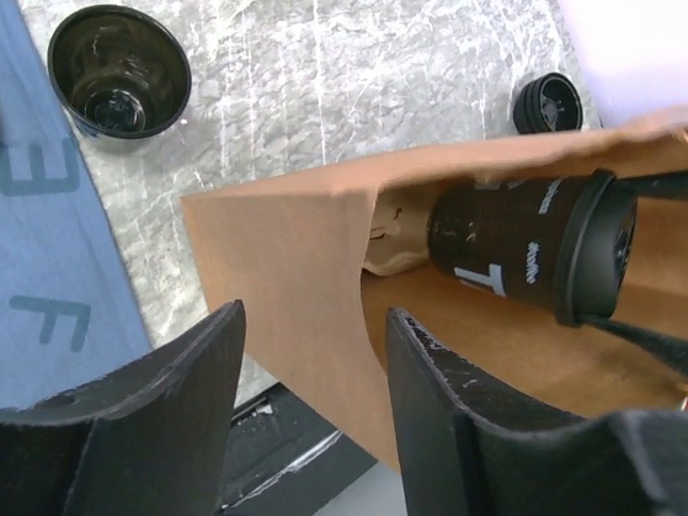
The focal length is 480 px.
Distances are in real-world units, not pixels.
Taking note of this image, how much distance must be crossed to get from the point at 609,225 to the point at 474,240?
75mm

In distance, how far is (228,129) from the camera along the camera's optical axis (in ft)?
1.48

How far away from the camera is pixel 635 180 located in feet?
0.82

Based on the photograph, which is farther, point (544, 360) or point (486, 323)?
point (486, 323)

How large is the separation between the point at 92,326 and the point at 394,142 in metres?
0.36

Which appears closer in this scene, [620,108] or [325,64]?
[325,64]

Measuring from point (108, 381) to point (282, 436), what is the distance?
1.292ft

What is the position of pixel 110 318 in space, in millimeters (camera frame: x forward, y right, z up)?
(382, -188, -49)

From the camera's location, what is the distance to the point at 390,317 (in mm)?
137

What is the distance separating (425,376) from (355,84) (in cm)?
48.0

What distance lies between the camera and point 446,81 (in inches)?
23.02

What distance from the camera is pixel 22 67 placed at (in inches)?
14.51

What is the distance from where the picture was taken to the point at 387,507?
1.644 ft

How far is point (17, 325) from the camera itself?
0.35 metres

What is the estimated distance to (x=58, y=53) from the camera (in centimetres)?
30.5

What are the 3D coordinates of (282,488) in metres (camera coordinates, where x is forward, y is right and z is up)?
(0.446, -0.057, -0.215)

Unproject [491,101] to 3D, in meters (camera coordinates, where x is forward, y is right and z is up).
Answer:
(0.620, 0.190, 0.201)

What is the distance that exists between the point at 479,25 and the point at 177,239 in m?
0.47

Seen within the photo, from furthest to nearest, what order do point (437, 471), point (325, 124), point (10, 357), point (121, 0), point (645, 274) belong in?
point (325, 124) → point (121, 0) → point (10, 357) → point (645, 274) → point (437, 471)

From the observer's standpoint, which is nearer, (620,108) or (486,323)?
(486,323)

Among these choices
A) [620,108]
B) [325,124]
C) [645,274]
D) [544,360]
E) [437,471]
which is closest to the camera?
[437,471]

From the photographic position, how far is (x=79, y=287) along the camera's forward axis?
0.37 meters

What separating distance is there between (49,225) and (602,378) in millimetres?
394
